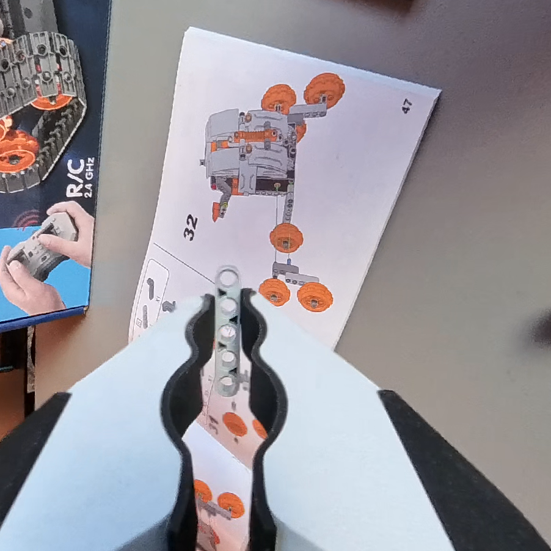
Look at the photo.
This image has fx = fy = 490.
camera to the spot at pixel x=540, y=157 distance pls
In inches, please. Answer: 6.1 inches
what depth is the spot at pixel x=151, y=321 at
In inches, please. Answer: 10.7 inches
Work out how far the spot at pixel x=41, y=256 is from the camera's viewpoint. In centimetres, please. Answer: 28.4 centimetres
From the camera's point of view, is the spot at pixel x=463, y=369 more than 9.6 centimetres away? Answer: yes
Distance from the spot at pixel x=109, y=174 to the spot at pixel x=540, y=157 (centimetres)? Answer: 22.2 centimetres
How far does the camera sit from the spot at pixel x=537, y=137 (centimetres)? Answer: 15.4 centimetres
